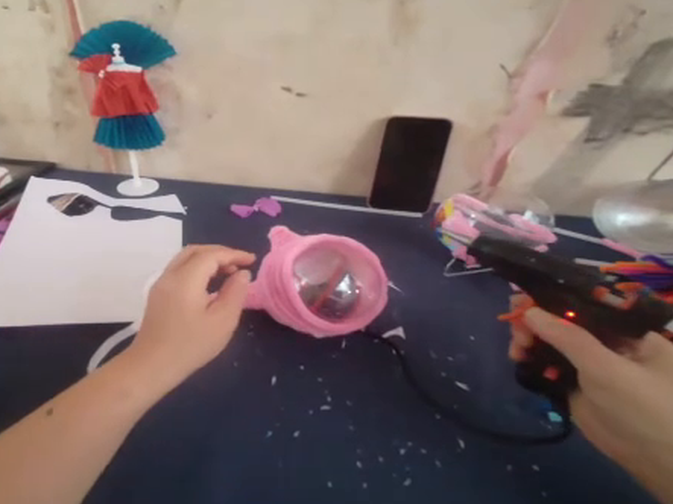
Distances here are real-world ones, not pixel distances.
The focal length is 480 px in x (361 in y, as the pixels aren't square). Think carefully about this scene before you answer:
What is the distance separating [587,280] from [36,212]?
557 mm

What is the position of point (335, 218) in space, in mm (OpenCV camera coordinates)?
(-4, -56, 617)

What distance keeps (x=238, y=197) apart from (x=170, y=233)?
0.421 feet

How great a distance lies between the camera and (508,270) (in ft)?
1.106

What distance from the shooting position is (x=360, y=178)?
66.2cm

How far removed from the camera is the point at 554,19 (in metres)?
0.500

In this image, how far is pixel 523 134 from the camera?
60.5 cm

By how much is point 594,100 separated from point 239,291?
1.566ft

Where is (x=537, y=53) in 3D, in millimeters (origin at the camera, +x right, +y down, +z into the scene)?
(199, -271, 530)

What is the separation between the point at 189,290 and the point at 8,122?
1.989 feet

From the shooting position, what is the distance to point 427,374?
42.4cm

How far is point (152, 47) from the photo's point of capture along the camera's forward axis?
493mm

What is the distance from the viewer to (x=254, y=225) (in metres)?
0.589

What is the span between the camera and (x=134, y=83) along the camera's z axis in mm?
505

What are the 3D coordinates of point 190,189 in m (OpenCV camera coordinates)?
(-0.208, -0.119, 0.657)

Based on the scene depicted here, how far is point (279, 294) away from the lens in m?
0.389

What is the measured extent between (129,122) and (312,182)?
27.0 cm
